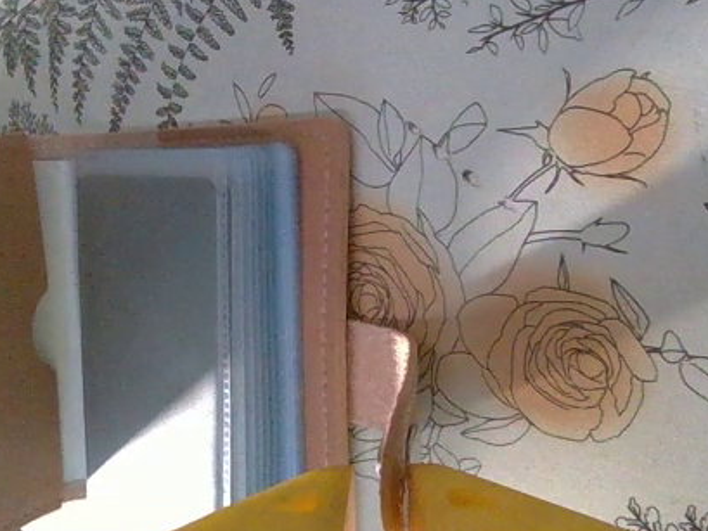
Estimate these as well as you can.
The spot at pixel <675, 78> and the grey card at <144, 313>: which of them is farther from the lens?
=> grey card at <144, 313>
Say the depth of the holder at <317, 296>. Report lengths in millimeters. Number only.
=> 137
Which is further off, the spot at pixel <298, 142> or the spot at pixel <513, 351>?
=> spot at pixel <298, 142>
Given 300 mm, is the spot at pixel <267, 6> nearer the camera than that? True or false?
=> true
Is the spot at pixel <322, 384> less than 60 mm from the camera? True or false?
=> false
